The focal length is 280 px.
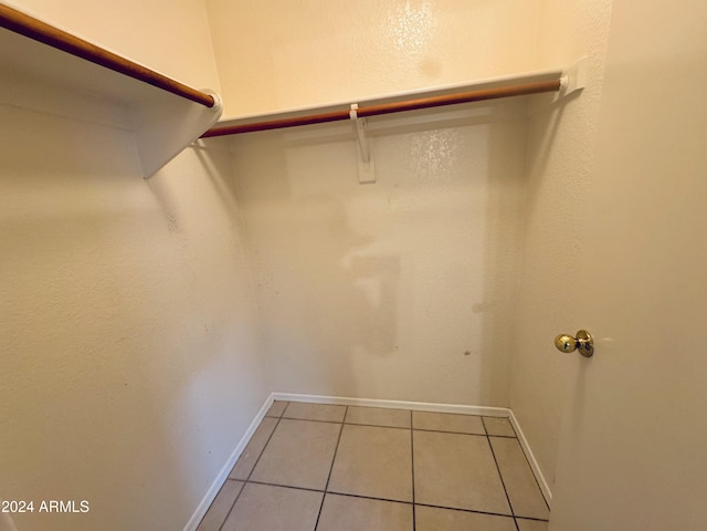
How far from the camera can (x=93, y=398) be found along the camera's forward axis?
0.79 meters

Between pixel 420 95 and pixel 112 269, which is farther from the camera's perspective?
pixel 420 95

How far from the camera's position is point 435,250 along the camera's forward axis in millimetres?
1403

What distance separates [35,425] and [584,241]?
1414 millimetres

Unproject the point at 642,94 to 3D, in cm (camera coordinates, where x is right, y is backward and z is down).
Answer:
(52, -50, -31)

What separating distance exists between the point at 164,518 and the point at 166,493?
0.08m

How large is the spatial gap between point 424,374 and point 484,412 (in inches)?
15.7

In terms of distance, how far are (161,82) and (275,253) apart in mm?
968

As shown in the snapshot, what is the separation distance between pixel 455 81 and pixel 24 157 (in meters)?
1.45

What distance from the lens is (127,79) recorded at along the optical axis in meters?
0.71

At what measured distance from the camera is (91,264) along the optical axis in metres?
0.79

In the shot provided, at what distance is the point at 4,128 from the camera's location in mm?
619

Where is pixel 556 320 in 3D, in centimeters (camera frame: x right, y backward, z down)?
(77, -105, 21)

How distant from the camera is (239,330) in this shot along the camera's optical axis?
1.49 m

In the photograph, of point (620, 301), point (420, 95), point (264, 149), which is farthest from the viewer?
point (264, 149)

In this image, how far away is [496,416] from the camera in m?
1.58

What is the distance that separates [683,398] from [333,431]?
1.48 metres

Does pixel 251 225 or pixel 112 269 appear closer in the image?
pixel 112 269

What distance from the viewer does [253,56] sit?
4.30ft

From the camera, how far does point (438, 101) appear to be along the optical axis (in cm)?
101

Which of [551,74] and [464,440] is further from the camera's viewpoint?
[464,440]

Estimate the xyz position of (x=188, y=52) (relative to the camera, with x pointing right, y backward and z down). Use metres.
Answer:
(-0.70, -1.17, -0.90)

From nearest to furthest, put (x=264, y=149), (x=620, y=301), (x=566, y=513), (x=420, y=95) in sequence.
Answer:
(x=620, y=301)
(x=566, y=513)
(x=420, y=95)
(x=264, y=149)
